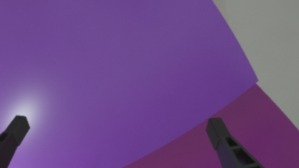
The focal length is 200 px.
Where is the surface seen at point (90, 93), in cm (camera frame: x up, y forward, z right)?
(-1.9, 35.9, -11.2)

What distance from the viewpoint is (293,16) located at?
1.143m

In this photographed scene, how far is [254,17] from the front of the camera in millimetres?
1144

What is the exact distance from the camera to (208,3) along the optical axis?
28.9 centimetres

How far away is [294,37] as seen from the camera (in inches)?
48.22

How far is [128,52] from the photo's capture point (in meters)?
0.324

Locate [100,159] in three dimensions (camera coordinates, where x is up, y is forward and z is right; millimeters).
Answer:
(-191, 454, -119)

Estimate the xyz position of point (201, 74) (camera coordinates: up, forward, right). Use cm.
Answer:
(1.6, 35.2, 9.5)

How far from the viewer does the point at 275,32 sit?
3.932 ft

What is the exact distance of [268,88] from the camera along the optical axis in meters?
1.433

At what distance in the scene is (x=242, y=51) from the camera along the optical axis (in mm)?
334

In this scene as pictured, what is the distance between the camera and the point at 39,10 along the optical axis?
27.6 cm
